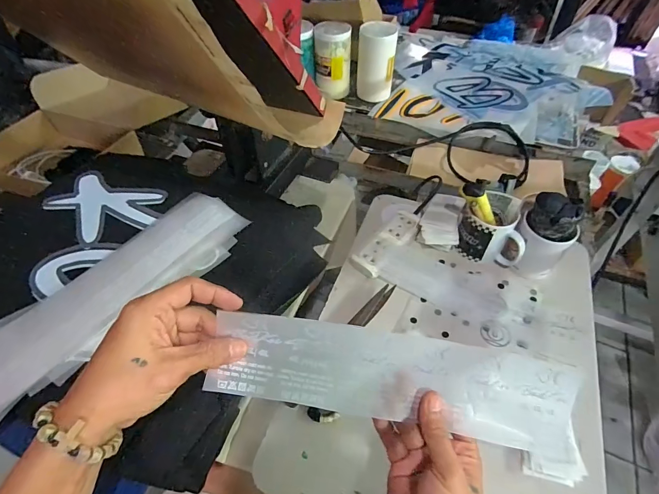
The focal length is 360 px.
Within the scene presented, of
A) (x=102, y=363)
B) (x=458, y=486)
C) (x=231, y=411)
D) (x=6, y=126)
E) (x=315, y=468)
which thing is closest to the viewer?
(x=102, y=363)

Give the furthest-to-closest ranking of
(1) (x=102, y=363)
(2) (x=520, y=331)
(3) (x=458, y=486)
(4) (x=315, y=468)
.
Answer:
(2) (x=520, y=331) → (4) (x=315, y=468) → (3) (x=458, y=486) → (1) (x=102, y=363)

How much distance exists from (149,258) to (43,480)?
245 millimetres

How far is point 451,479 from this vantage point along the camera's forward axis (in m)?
0.283

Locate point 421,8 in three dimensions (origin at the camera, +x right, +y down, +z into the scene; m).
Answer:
(0.576, -1.492, 2.243)

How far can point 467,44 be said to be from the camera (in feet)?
3.899

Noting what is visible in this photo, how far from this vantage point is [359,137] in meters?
0.920

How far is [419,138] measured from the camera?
34.39 inches

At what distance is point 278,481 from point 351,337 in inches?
9.70

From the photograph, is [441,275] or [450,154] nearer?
[441,275]

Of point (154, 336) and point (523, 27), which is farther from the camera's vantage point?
point (523, 27)

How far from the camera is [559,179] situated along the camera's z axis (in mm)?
771

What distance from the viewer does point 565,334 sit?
20.90 inches

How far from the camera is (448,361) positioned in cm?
32.5

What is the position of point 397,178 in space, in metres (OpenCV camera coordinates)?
(0.149, -0.150, 0.782)

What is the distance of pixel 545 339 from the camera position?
0.532m

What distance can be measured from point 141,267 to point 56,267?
123 mm

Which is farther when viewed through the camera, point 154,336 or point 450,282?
point 450,282

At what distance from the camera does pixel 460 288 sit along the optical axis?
1.943 ft

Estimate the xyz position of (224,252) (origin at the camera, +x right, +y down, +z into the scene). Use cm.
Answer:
(-13.2, 0.7, 45.1)

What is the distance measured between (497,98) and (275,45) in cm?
76.6

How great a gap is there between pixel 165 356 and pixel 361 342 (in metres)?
0.162

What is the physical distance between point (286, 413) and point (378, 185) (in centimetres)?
98.7
